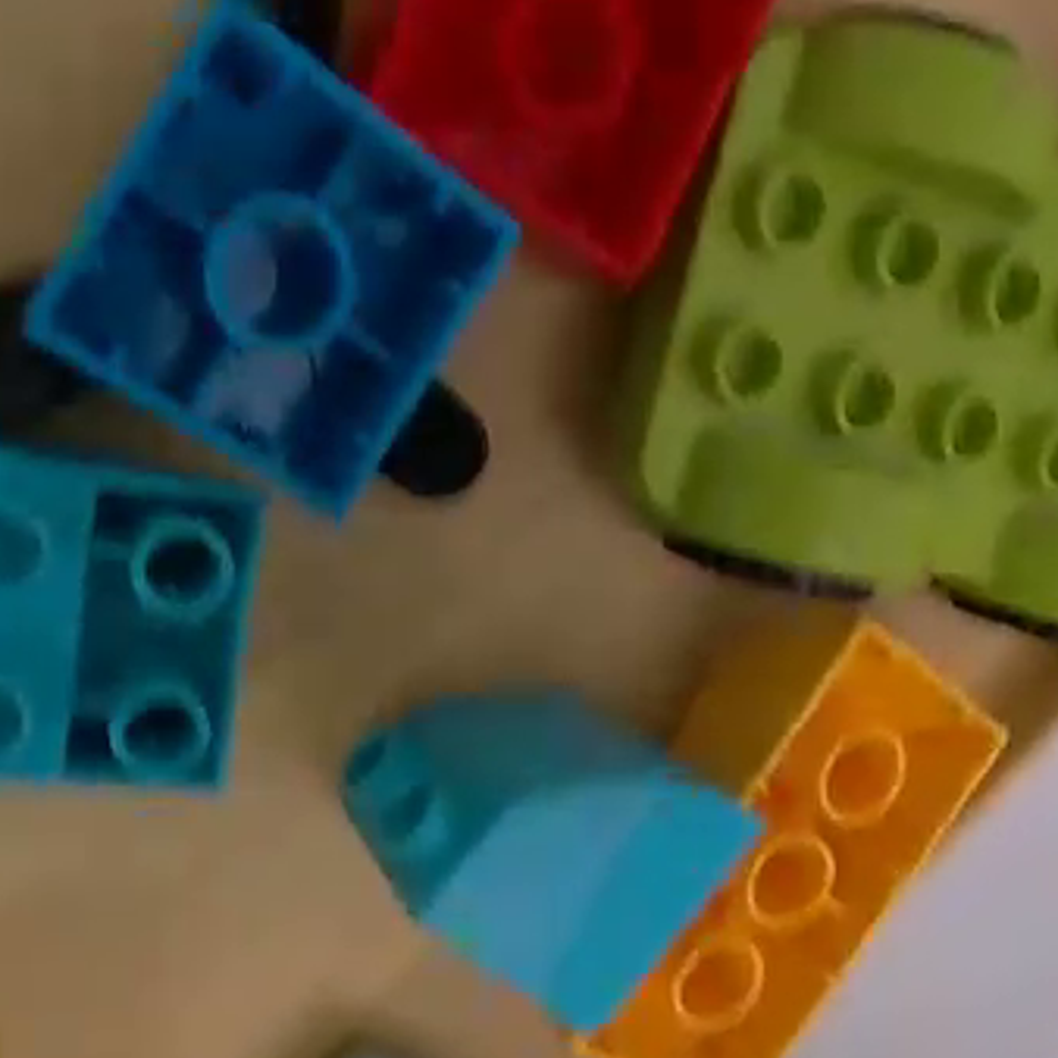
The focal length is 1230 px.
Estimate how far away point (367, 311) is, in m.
0.119
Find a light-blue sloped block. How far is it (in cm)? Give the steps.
Location: (561, 843)
Endpoints: (386, 726), (677, 933)
Apparent span = √((677 - 386)² + (933 - 726)²) = 357 px
Physical span ≈ 4.3 cm
Distance = focal length · physical span / apparent span = 1230 · 4.3 / 357 = 14.8 cm
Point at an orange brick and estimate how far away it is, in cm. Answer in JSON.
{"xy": [843, 831], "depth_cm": 16.4}
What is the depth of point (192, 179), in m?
0.109
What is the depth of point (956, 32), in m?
0.136
